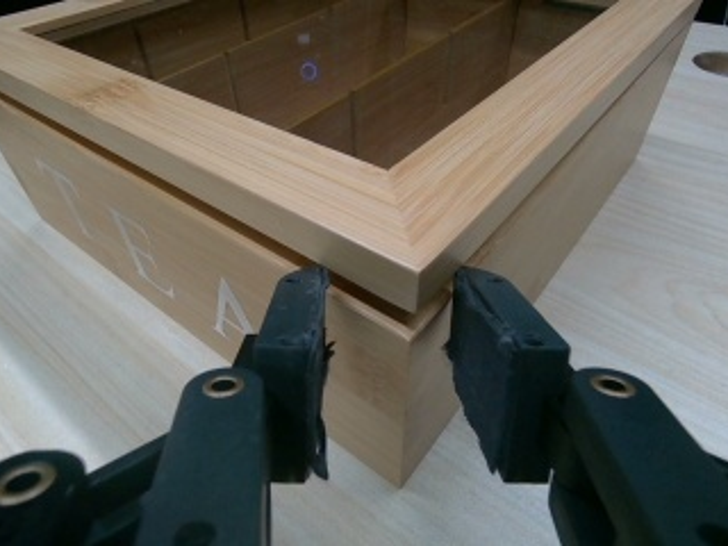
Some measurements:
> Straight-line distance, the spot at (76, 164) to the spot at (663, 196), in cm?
26.8
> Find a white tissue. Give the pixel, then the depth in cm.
not visible
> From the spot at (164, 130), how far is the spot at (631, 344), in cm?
17.7
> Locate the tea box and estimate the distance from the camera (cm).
(242, 217), 10.2 cm
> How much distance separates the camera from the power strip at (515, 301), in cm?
power strip not visible
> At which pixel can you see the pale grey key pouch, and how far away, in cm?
no pale grey key pouch visible
